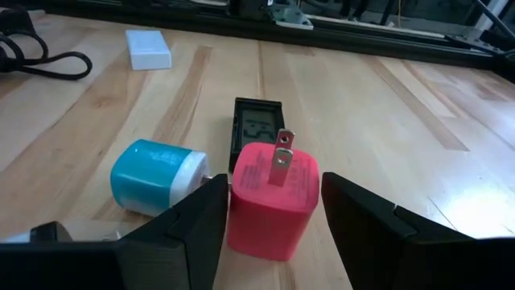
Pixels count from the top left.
(1) Suppose the teal-and-white plug gets flicked horizontally so it crosses the whole picture before leaving. Does it go right or left?
Solution: right
(2) If the photo were rotated 90 degrees clockwise, which would be further right: the white block at [149, 49] or the teal-and-white plug?
Solution: the white block
(3) From the camera's view, which side of the gripper, right or left, is the same side the teal-and-white plug is on?
Solution: left
(4) Suppose a sound pulse were emitted from the camera. Which would it hit later, the white block at [149, 49] or the teal-and-white plug?
Solution: the white block
(5) Sliding the pink plug cube at [272, 200] straight sideways in the image until it meets the white block at [149, 49], which direction would it travel: right or left?
Solution: left
(6) Using clock directions with 12 straight ahead, is the white block at [149, 49] nearer 9 o'clock or 3 o'clock for someone behind the camera facing the same way?
Solution: 9 o'clock
